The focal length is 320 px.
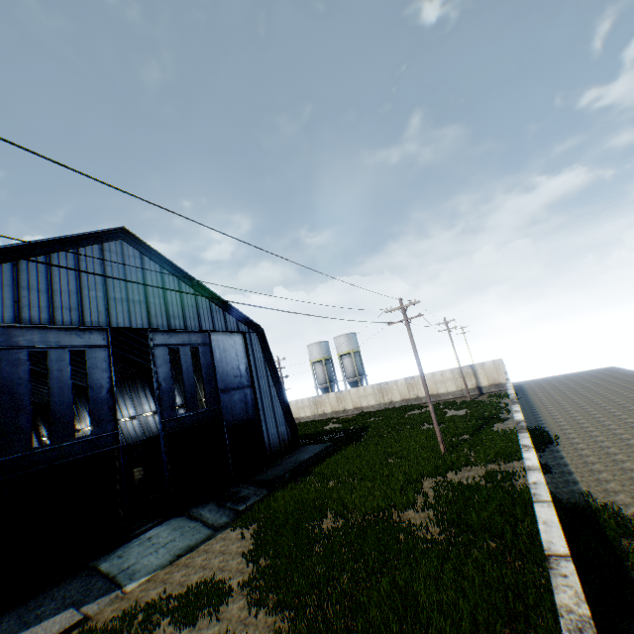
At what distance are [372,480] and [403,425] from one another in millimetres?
13021

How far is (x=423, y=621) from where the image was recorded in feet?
23.2

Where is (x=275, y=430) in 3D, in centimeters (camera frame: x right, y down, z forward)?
(-344, 948, 2650)

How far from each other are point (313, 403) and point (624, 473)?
4062 centimetres

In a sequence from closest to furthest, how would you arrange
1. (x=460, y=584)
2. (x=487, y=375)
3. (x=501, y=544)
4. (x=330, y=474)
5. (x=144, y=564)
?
(x=460, y=584)
(x=501, y=544)
(x=144, y=564)
(x=330, y=474)
(x=487, y=375)

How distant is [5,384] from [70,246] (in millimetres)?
7615

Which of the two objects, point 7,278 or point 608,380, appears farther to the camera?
point 608,380

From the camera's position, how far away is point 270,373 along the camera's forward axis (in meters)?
27.9

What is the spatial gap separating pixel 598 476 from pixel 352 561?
33.9ft

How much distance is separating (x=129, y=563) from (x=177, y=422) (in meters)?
7.00

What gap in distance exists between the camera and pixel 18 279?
47.6 feet

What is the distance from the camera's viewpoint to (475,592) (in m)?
7.61

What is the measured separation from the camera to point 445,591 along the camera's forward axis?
7820 mm

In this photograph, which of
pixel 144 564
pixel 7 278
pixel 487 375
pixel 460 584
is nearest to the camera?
pixel 460 584

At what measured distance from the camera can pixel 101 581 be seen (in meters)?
12.3

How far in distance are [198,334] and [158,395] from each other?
5147 millimetres

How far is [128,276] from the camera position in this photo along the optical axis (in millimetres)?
19156

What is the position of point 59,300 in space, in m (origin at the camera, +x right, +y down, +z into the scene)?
(-12.73, -0.81, 15.70)

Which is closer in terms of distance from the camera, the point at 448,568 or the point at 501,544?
the point at 448,568

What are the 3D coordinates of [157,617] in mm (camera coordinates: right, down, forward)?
(-5007, 9410, 9922)

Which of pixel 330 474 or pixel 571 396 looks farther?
pixel 571 396

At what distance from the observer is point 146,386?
3666 centimetres

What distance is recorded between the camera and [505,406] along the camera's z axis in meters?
28.6
